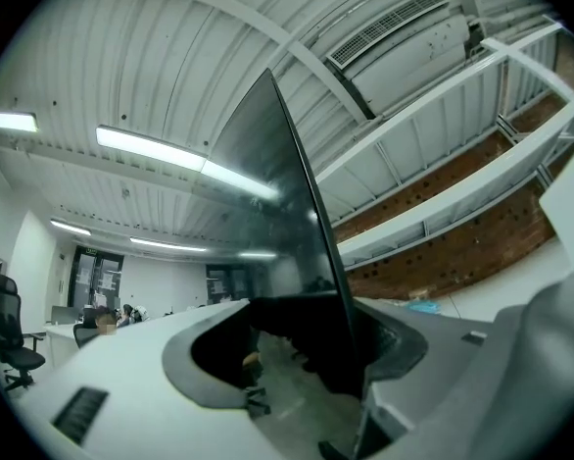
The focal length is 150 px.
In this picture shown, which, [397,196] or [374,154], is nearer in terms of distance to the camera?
[374,154]

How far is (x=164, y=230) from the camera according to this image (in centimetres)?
291.7

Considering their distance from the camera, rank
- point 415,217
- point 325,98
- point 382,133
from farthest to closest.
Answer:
1. point 325,98
2. point 382,133
3. point 415,217

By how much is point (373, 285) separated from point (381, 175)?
2.742 feet

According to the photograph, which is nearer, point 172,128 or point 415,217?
point 415,217

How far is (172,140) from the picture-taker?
129.9cm

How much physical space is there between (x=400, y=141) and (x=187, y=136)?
1964mm

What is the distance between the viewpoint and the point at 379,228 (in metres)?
0.50

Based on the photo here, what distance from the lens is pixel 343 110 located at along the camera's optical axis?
1.27m

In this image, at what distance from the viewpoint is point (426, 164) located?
28.52 inches

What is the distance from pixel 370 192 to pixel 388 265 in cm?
57.1

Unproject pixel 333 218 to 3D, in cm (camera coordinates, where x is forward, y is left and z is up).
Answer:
(128.2, -41.9, 10.6)

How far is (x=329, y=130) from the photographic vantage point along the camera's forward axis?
1.51 meters

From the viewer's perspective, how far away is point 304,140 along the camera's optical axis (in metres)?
1.61

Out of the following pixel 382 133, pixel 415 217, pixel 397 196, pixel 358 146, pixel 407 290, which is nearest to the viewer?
pixel 415 217

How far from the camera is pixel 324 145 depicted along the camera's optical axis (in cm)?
169.4

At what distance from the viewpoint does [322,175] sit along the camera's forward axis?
2.562ft

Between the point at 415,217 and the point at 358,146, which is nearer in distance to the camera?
the point at 415,217

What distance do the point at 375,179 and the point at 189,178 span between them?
2300mm

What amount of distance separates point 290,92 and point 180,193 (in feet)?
6.18

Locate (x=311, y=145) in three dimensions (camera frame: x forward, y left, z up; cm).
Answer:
(168.7, -30.9, 107.2)

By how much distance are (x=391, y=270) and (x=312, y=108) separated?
1.70 metres

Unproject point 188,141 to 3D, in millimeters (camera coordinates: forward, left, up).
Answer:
(1367, 1145, 1003)
